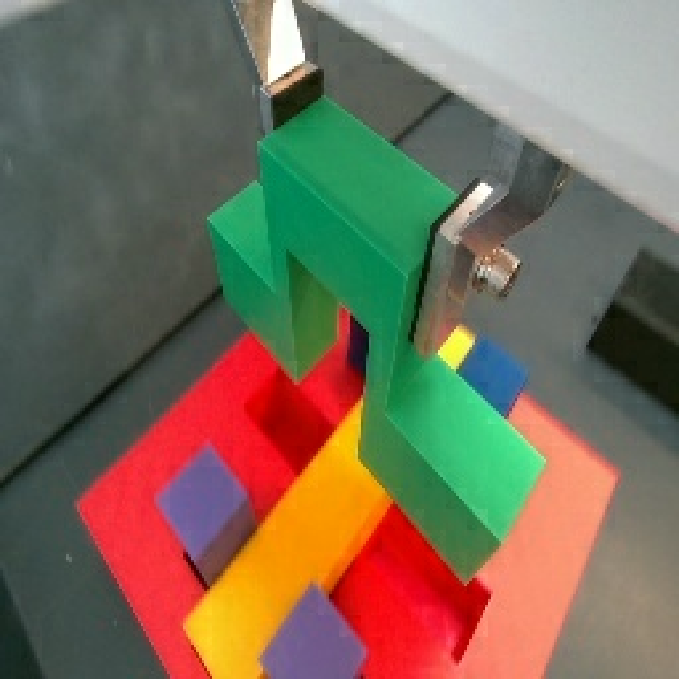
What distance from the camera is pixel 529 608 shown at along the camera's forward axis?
0.21 m

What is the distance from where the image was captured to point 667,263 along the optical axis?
36.4 centimetres

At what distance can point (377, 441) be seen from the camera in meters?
0.18

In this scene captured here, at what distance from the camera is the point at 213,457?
195 mm

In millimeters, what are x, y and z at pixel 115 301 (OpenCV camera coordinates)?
(-176, -25, 337)

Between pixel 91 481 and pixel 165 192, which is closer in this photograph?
pixel 91 481

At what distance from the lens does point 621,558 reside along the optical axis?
0.917 ft

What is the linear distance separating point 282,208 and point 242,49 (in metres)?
0.04

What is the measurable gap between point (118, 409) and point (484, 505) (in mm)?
294

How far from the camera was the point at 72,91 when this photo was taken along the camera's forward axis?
31.8cm

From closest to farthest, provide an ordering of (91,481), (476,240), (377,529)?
(476,240) < (377,529) < (91,481)

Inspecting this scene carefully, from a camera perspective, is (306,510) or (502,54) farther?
(306,510)

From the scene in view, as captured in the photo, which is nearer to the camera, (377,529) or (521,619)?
(521,619)

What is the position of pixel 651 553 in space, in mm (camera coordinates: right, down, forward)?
(219, 108, 282)

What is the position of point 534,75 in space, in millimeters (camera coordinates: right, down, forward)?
(30, -29, 60)

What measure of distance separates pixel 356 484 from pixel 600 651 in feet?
0.59

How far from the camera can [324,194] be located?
0.432 feet

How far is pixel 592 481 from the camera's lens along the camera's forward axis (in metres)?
0.25

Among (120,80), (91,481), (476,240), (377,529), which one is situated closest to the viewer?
(476,240)

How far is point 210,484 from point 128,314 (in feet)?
0.66

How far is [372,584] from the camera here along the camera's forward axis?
22.1cm

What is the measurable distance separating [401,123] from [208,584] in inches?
17.82

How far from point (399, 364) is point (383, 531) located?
0.15m
